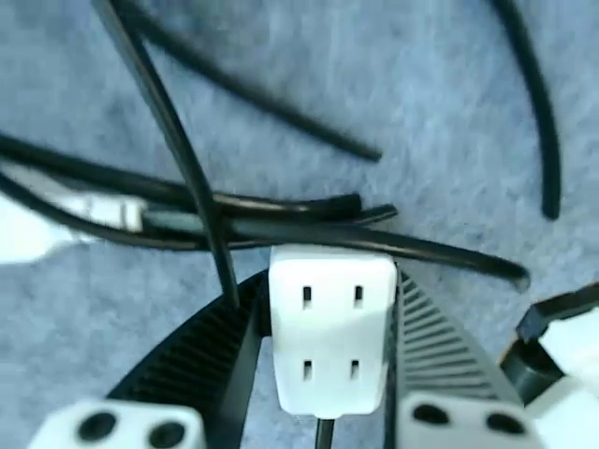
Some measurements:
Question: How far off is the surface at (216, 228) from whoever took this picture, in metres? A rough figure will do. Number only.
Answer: 0.10

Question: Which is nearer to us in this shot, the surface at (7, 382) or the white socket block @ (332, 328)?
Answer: white socket block @ (332, 328)

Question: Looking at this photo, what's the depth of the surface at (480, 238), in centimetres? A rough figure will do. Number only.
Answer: 13

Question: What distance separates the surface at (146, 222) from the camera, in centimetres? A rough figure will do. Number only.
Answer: 10

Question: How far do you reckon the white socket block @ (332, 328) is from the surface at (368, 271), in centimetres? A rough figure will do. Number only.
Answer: 2

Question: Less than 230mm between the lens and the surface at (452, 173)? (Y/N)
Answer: Y.

